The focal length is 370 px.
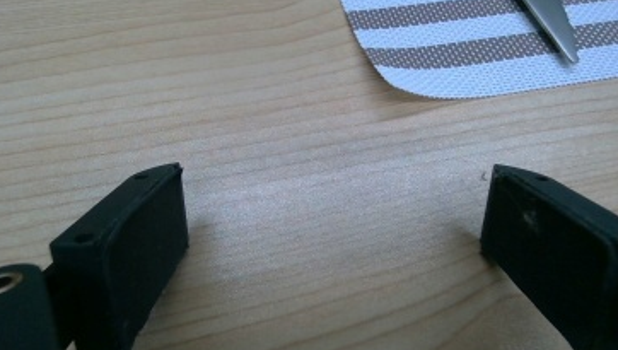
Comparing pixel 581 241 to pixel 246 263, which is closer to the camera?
pixel 581 241

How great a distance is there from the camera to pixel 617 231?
0.062m

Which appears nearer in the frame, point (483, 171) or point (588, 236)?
point (588, 236)

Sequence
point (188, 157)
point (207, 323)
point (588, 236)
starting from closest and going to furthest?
1. point (588, 236)
2. point (207, 323)
3. point (188, 157)

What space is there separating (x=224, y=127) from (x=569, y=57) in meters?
0.122

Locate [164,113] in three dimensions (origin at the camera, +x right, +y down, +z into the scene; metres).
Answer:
(-0.048, -0.020, 0.121)

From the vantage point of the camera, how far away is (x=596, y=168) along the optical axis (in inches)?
4.57

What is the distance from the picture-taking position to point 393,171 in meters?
0.114

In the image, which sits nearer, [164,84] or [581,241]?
[581,241]

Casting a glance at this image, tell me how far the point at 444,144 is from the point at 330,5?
7.2cm

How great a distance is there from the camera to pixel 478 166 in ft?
0.378

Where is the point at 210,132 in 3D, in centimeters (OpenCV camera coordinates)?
(-3.2, -1.4, 11.8)

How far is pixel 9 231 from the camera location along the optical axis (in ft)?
0.335

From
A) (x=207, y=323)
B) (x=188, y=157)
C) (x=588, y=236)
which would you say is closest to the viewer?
(x=588, y=236)

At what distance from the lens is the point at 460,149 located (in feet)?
0.386

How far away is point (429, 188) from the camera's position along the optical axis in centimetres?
11.1

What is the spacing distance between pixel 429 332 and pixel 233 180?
2.64 inches

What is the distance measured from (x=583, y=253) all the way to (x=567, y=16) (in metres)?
0.124

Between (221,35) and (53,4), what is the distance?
71 mm

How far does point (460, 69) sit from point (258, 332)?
108 mm

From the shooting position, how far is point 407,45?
135 mm

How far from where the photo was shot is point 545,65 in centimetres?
13.3

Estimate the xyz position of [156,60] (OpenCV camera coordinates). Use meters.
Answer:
(-0.055, -0.041, 0.131)
